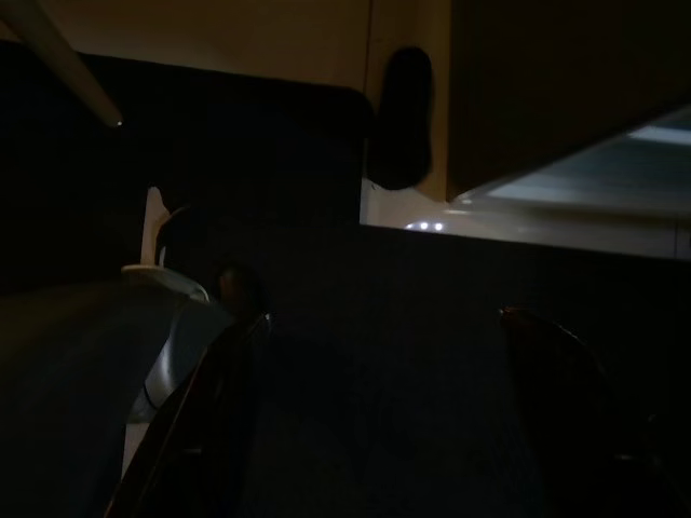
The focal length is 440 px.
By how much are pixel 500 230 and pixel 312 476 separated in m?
0.473

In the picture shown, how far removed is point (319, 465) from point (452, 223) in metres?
0.418

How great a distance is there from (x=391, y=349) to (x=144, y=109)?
51.2 centimetres

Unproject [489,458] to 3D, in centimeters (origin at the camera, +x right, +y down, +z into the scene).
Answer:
(22.1, 31.5, 66.9)

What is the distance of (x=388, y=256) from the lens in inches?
26.39

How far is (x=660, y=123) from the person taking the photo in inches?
11.21

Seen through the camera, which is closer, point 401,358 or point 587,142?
point 587,142

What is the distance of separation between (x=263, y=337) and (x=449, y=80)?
65.7cm

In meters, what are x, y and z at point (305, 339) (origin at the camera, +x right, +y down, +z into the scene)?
(-0.060, 0.127, 0.645)

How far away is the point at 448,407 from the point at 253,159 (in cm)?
47.9

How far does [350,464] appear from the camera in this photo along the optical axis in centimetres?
64.3

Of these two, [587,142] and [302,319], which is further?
[302,319]

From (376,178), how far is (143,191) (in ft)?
1.129

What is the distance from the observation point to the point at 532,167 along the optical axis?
1.395ft

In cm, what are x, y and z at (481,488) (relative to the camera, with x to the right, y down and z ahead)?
(20.7, 35.9, 66.4)

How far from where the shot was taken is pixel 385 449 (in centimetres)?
65.0

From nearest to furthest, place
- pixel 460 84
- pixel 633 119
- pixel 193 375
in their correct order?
pixel 193 375, pixel 633 119, pixel 460 84

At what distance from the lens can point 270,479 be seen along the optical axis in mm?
629

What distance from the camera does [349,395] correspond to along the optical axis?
0.648 meters

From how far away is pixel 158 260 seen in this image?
0.622 m

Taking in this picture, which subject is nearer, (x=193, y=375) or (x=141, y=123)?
(x=193, y=375)

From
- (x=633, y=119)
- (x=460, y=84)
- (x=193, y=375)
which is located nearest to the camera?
(x=193, y=375)

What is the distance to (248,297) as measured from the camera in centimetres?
62.4
